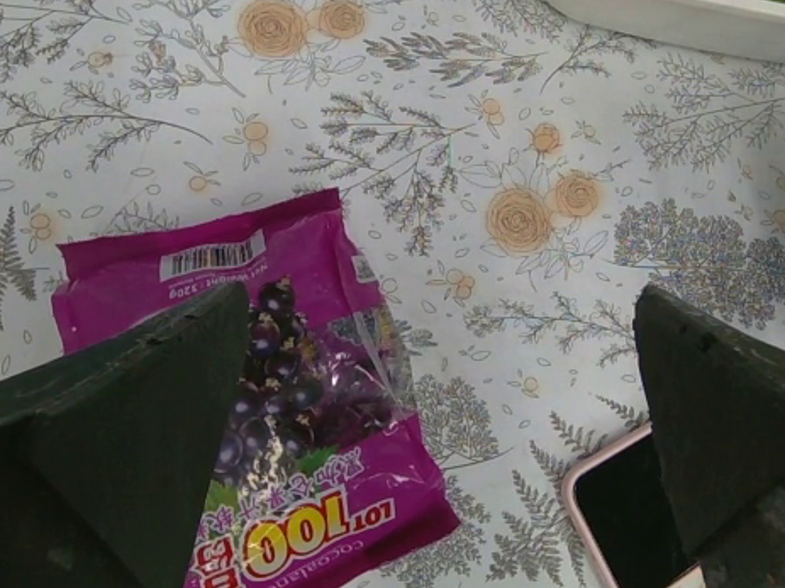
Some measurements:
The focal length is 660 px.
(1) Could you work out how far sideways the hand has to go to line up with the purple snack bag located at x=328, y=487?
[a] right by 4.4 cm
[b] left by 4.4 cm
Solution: b
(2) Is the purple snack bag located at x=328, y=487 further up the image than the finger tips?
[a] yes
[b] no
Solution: b
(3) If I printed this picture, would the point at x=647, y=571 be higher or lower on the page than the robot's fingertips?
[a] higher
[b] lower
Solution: b
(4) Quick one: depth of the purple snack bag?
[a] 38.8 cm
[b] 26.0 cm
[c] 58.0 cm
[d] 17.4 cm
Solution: b
